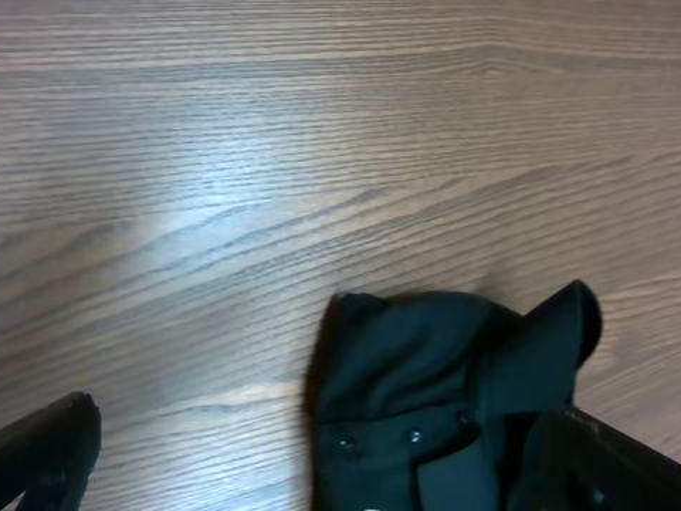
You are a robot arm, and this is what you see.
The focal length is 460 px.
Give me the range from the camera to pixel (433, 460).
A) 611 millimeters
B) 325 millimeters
B) 325 millimeters
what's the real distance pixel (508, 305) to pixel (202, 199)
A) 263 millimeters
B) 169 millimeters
A) 263 millimeters
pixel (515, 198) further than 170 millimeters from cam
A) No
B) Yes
B) Yes
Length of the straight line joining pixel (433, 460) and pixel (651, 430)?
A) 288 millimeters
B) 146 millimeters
A) 288 millimeters
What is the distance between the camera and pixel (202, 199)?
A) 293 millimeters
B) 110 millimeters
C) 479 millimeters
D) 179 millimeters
A) 293 millimeters
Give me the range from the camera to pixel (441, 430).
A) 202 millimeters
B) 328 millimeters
B) 328 millimeters
